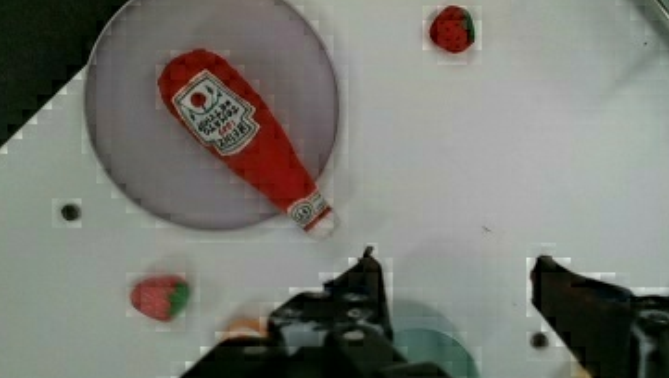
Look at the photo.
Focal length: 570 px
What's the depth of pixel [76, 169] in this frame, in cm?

56.4cm

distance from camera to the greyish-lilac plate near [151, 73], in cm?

54.7cm

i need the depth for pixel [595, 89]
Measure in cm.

56.2cm

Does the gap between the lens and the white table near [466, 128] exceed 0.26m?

yes

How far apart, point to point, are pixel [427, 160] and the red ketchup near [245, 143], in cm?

18.1cm

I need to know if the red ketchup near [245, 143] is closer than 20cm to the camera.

no

